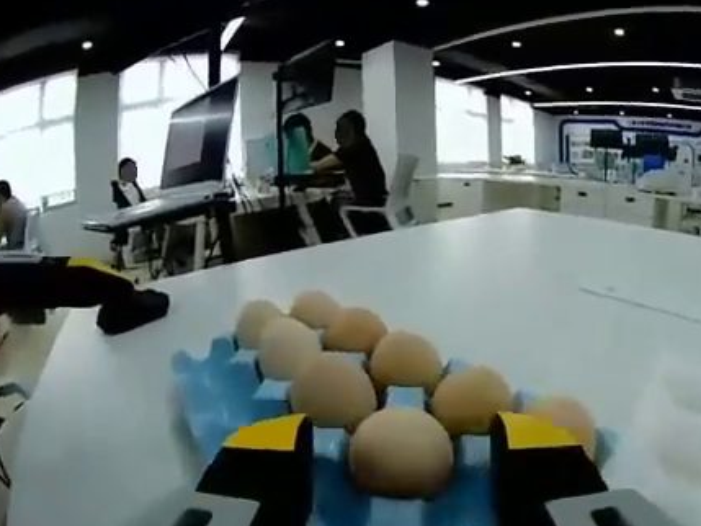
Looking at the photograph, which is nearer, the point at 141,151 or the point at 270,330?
the point at 270,330

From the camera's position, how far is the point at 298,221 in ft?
7.095

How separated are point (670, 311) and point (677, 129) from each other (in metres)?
7.062

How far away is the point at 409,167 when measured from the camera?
2.196 meters

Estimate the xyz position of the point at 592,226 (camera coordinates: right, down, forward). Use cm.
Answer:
(58.4, -9.0, 68.9)

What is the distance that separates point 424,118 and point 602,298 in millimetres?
4583

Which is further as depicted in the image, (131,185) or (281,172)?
(131,185)

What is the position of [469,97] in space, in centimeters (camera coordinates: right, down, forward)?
(199.3, -290.2, 524.0)

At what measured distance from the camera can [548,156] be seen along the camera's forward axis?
5205 millimetres

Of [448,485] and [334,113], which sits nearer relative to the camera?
[448,485]

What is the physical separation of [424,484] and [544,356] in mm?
185

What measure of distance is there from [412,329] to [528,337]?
4.21 inches

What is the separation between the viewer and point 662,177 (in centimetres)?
175.5

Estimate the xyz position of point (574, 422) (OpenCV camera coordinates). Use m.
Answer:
(0.087, 0.066, 0.106)

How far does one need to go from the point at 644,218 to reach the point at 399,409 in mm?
2583

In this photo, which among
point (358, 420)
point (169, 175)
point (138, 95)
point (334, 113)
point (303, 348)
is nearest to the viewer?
point (358, 420)

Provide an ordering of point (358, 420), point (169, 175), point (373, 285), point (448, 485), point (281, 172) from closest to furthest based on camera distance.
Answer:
point (448, 485) < point (358, 420) < point (373, 285) < point (169, 175) < point (281, 172)

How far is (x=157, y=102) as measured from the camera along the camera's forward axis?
357.9 cm

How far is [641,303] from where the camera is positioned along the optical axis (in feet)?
0.938

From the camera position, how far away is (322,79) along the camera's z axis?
5.166 ft

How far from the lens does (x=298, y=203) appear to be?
6.942 feet

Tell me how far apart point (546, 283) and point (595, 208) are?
232.0cm

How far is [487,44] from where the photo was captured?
4.036 meters
